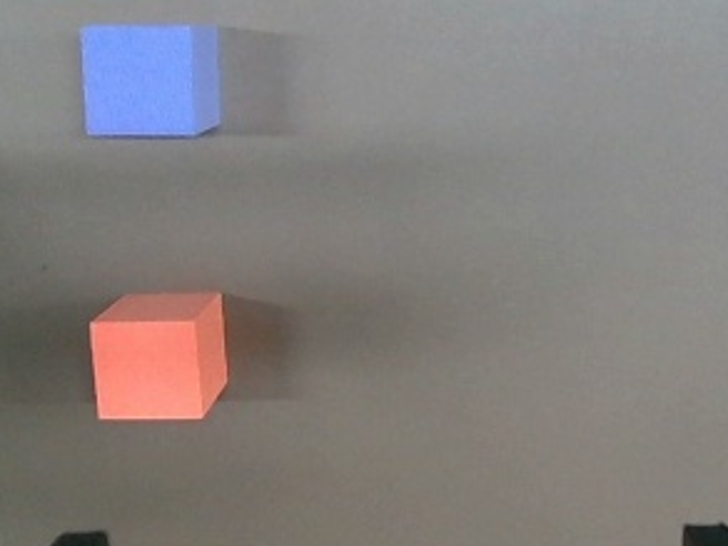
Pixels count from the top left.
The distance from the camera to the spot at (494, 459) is 638 mm.
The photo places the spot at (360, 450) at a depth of 646 mm.
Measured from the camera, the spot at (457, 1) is 561 mm away.
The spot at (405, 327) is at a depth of 620 mm.
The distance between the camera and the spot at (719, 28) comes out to 548 mm.
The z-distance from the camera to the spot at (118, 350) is 577 mm.
